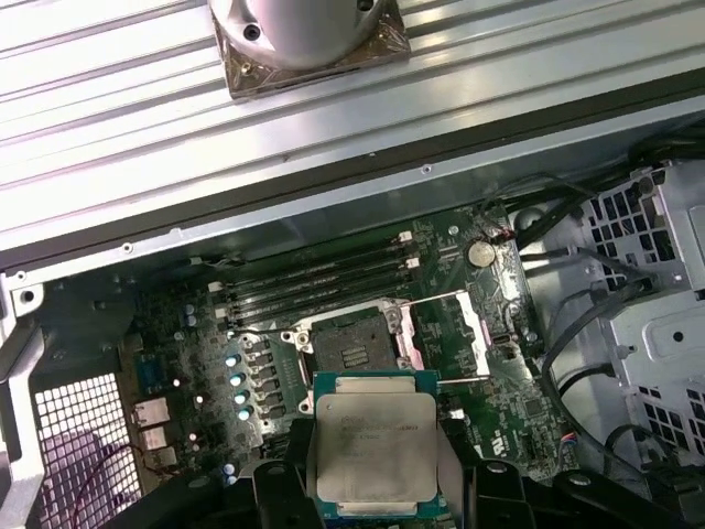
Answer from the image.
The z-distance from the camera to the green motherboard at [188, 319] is 33.3 centimeters.
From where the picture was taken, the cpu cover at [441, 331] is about 33.5 centimeters away.
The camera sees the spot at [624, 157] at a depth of 31.6 centimeters.
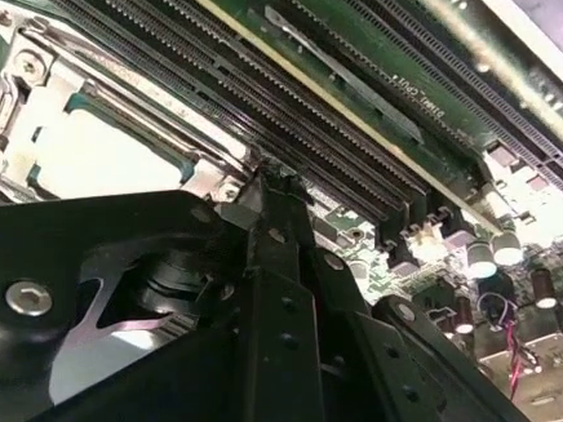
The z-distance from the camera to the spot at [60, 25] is 13.3 centimeters.
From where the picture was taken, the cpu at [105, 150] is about 15.4 centimeters away.
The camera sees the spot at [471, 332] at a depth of 19.9 centimeters.
